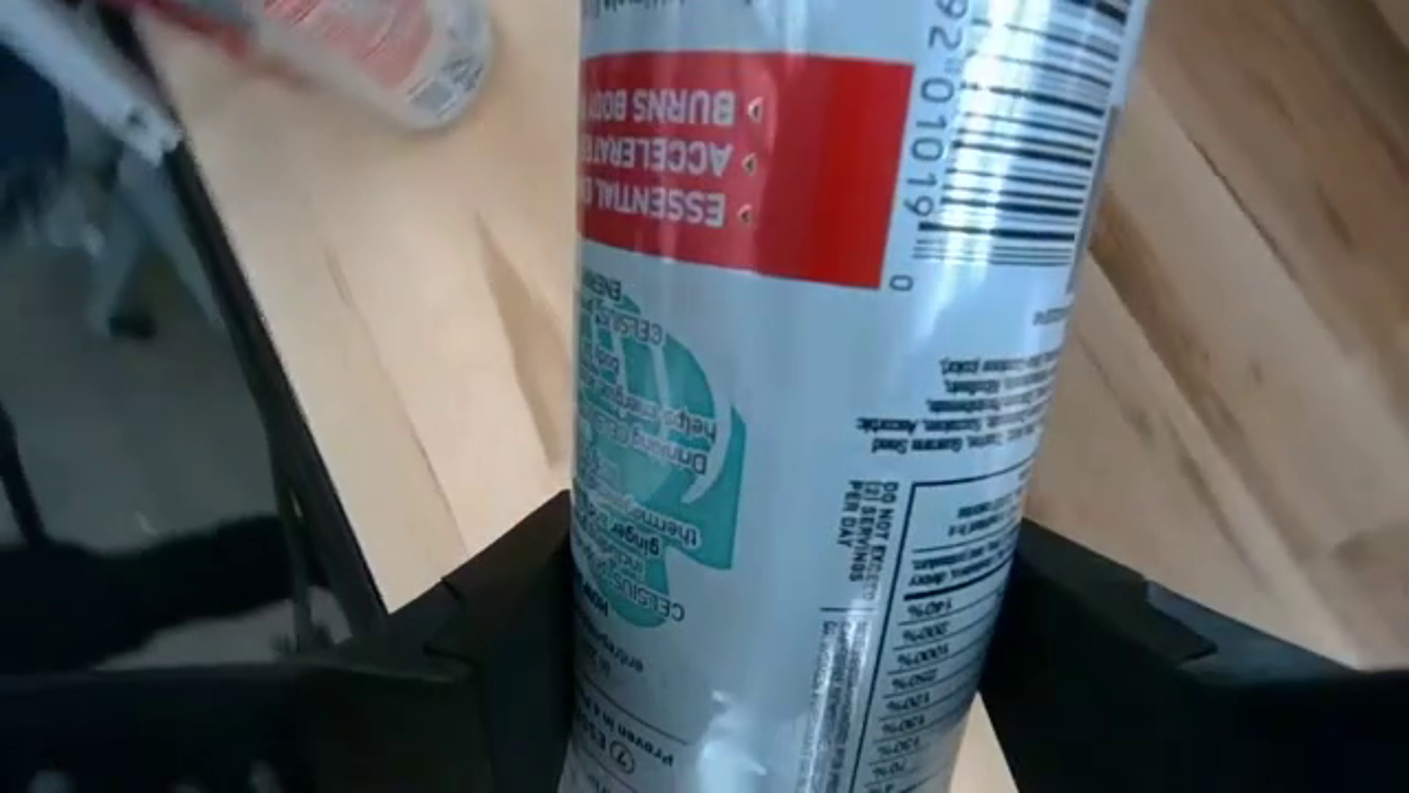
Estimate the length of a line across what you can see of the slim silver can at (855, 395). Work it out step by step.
Physical size ≈ 4.9 cm
Opposite edges: (578, 388), (1046, 401)
Size in the image = √((1046 - 578)² + (401 - 388)²) = 468 px
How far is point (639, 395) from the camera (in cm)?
7.0
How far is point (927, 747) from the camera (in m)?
0.080
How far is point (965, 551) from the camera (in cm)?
7.3
